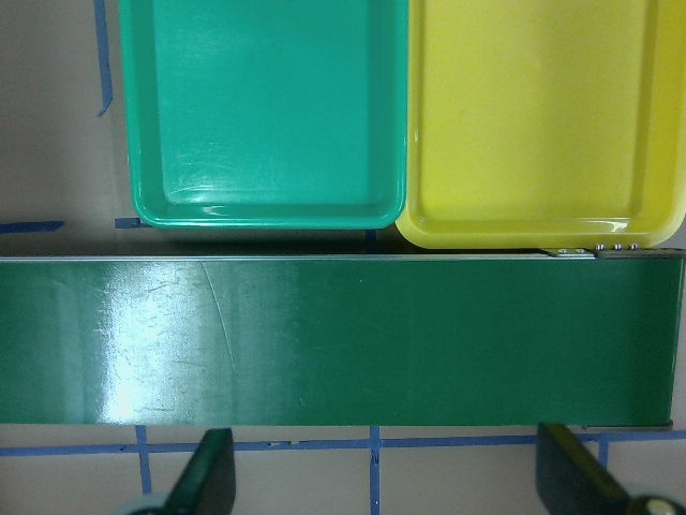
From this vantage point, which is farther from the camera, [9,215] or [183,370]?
[9,215]

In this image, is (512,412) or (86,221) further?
(86,221)

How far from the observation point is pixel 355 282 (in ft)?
1.384

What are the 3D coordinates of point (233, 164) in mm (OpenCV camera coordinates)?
(-106, -88, 470)

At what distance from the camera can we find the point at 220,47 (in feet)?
1.486

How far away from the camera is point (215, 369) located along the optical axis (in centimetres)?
43.7

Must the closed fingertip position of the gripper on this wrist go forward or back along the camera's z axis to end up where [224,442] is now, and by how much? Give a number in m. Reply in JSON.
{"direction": "back", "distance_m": 0.024}

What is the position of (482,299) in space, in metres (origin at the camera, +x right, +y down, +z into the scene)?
(0.116, 0.036, 0.421)

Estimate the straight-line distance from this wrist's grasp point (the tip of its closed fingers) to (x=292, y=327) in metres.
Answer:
0.276

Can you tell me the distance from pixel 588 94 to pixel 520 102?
6.3 cm

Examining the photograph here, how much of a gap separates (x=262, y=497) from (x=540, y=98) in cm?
49.0

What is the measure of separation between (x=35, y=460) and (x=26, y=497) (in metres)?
0.048

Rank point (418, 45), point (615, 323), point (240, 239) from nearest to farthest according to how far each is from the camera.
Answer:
point (615, 323) < point (418, 45) < point (240, 239)

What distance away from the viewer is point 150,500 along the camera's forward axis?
0.536 meters

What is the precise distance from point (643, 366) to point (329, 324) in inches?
10.70

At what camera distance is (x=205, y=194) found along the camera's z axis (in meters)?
0.476

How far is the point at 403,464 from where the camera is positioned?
523 millimetres

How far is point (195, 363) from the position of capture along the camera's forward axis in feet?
1.433

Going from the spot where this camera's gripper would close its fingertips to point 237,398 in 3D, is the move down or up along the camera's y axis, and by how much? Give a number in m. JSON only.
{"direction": "down", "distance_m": 0.067}

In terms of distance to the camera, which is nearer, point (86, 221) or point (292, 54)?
point (292, 54)

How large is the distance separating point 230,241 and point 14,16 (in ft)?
0.933

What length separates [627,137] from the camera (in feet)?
1.514

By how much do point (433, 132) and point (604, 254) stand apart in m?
0.182

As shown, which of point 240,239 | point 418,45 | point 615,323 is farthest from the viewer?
point 240,239

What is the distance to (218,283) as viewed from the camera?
42.5 cm

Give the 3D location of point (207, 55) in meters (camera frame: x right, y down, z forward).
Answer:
(-0.126, -0.184, 0.454)

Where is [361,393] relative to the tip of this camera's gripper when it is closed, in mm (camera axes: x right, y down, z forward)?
(3, 61, 277)
